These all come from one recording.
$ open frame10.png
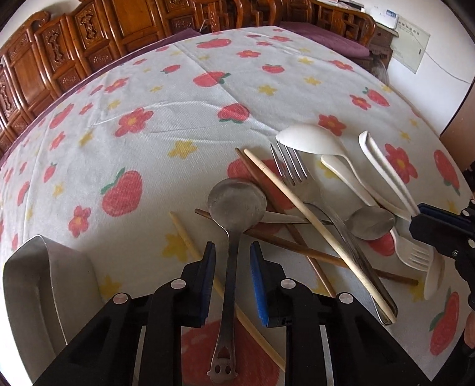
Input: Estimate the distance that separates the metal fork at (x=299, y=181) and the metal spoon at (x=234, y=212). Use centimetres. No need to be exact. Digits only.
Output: 6
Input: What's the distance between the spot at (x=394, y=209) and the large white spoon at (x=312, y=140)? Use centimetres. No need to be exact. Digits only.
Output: 10
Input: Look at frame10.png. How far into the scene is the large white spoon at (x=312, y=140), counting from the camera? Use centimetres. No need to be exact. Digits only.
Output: 14
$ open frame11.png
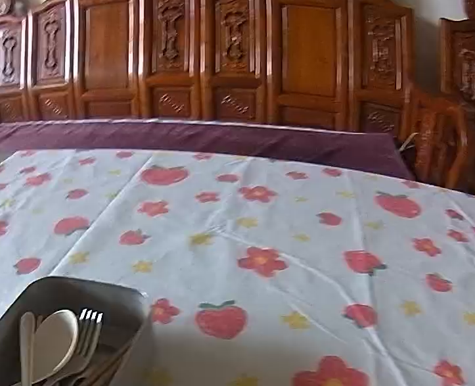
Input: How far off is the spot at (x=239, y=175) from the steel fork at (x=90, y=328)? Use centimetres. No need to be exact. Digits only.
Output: 42
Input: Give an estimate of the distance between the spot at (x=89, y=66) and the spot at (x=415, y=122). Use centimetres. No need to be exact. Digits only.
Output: 113
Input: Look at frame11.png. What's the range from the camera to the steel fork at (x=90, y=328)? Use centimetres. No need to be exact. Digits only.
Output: 30
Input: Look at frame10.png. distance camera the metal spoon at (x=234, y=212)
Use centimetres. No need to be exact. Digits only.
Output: 14
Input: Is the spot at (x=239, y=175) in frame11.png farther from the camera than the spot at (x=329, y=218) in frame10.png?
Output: Yes.
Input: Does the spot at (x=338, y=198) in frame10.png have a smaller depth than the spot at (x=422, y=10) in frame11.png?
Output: Yes.
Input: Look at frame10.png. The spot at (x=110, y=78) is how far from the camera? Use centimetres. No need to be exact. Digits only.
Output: 31
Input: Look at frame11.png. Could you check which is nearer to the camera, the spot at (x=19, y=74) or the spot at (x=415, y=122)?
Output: spot at (x=415, y=122)
